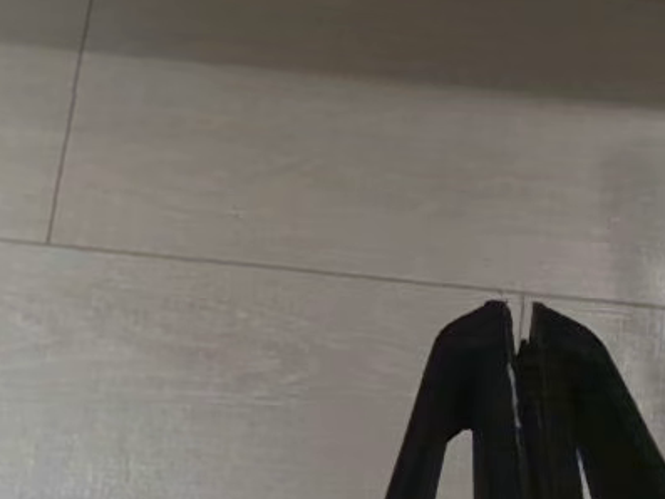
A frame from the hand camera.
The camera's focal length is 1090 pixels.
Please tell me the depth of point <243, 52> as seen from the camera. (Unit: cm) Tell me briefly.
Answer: Measured from the camera, point <243, 52> is 70.2 centimeters away.
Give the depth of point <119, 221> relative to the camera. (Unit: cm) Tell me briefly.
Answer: Looking through the camera, point <119, 221> is about 67.9 centimeters away.
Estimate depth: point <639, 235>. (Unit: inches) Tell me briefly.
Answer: Along the camera's viewing axis, point <639, 235> is 25.2 inches out.
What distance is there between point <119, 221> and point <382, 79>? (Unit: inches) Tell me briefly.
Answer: Measured point to point, point <119, 221> and point <382, 79> are 7.2 inches apart.
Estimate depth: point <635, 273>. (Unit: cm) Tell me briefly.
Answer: Point <635, 273> sits 63.4 centimeters from the camera.
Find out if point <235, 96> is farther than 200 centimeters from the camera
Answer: no
